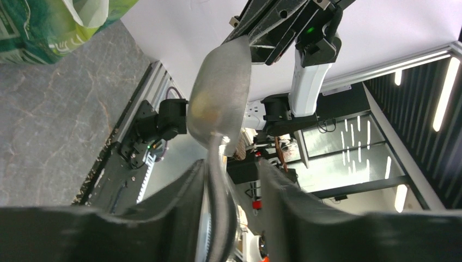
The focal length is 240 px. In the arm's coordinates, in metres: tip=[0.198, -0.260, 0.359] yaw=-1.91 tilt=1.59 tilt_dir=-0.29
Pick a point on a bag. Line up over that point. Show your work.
Bag: pixel (47, 27)
Going straight down, the gripper lands at: (224, 163)
Error right in the image ≈ -0.092 m
Error up in the image ≈ 0.201 m
Image right, in the arm's axes = (cos(yaw), sin(yaw)) = (cos(-1.91), sin(-1.91)) = (-0.333, -0.943)
Image up, in the arm's axes = (-sin(yaw), cos(yaw)) = (0.943, -0.333)
Move = error right × image right + error up × image up = -0.092 × (-0.333, -0.943) + 0.201 × (0.943, -0.333) = (0.220, 0.020) m
Target = tip + move = (0.198, -0.260) + (0.220, 0.020) = (0.418, -0.240) m
Length of the move = √(0.220² + 0.020²) = 0.221 m
Already lined up (within 0.02 m)? 0.221 ≥ 0.02, so no
